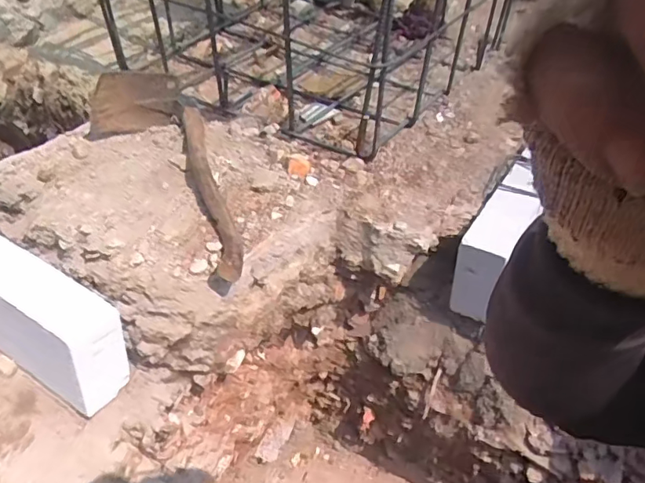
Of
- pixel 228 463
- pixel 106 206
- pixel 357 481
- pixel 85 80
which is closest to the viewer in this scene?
pixel 106 206

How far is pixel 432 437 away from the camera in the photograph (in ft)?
4.095

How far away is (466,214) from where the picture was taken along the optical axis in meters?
1.154

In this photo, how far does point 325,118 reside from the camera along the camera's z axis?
55.91 inches

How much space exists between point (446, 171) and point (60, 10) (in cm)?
195.4

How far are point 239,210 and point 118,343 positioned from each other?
0.351 meters

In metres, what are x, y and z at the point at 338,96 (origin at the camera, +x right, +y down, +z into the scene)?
(0.047, -0.427, 1.533)

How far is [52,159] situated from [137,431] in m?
0.626

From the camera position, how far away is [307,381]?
1358 mm

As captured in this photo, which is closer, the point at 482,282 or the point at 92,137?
the point at 482,282

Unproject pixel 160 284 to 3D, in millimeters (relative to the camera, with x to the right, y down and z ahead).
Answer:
(-294, 77, 947)

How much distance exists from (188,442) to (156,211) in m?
0.479

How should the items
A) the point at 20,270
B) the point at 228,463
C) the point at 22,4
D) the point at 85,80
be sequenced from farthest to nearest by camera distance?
1. the point at 22,4
2. the point at 85,80
3. the point at 228,463
4. the point at 20,270

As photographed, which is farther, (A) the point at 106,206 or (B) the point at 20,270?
(A) the point at 106,206

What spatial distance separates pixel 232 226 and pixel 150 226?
0.168 meters

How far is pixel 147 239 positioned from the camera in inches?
39.05

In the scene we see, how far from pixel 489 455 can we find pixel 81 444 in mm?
851

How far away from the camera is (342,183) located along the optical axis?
3.942 feet

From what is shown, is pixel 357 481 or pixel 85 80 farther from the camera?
pixel 85 80

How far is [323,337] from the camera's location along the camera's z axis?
51.11 inches

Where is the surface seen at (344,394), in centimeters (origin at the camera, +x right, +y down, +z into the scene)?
(6.0, 40.9, 139.2)

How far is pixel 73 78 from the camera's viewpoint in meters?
1.656

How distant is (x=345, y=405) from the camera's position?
141.7 centimetres
